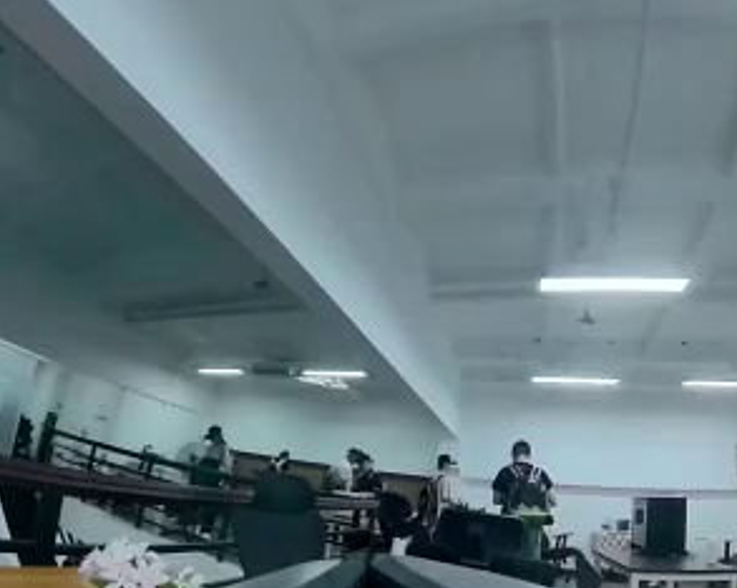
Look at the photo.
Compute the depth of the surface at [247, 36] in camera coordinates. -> About 1.75 metres from the camera.
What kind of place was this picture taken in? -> A large indoor workspace
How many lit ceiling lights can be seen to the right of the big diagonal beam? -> Three
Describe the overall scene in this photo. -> This is a low, tilted view of a large indoor room with pale walls, a white ceiling and a big diagonal beam. Several people stand in the background among desks and dark office chairs, under rectangular ceiling lights. Pale blossoms are visible near the bottom left.
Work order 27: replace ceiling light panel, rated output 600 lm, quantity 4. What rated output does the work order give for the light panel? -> The work order gives a rated output of 600 lm.
